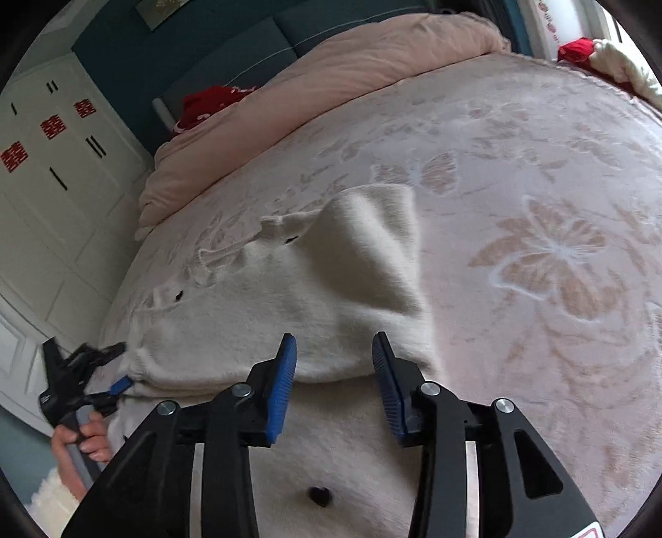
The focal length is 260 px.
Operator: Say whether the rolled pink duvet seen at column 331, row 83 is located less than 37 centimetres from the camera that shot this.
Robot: No.
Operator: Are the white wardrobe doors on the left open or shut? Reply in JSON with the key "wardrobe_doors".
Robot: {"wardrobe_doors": "shut"}
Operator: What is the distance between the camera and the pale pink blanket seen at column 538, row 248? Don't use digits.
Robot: Fourteen centimetres.
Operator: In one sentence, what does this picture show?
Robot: A black gripper with blue-lined jaws is over a bed where a cream-coloured garment lies partly folded, while a hand at the left holds another gripper device.
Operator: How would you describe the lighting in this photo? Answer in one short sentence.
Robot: The room is softly and rather dimly lit, with brighter light at the upper right.
